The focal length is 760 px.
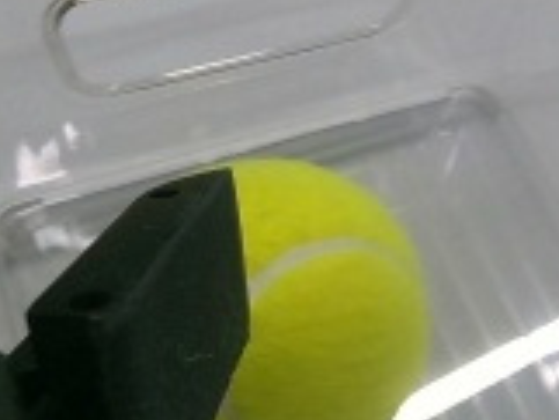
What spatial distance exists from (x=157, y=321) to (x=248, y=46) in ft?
0.59

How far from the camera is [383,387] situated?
147 mm

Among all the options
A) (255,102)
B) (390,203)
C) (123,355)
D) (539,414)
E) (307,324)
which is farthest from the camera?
(255,102)

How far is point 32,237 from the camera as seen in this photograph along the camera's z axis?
21.8cm

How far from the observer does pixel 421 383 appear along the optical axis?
189 mm

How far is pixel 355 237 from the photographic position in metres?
0.14

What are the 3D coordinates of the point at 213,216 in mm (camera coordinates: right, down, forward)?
(-8, 1, 101)

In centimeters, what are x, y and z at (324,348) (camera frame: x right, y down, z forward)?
(0.9, 2.6, 14.0)

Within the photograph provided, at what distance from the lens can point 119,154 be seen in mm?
232

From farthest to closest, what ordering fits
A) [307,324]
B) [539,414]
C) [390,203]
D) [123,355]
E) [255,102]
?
1. [255,102]
2. [390,203]
3. [539,414]
4. [307,324]
5. [123,355]

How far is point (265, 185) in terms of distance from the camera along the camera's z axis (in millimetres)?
151

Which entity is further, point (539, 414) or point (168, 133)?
point (168, 133)

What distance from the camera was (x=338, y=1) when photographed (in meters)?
0.26

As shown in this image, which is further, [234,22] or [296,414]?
[234,22]

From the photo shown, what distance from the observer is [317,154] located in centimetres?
22.7

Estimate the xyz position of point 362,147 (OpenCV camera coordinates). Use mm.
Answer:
(26, -19, 229)

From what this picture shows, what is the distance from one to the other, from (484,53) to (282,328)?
14.9cm

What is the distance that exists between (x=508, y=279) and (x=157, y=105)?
0.12m

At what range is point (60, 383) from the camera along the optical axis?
0.264 feet

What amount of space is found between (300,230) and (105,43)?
13.4 cm

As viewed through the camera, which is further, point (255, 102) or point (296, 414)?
point (255, 102)

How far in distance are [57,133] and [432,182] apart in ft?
0.35

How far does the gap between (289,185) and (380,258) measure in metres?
0.02
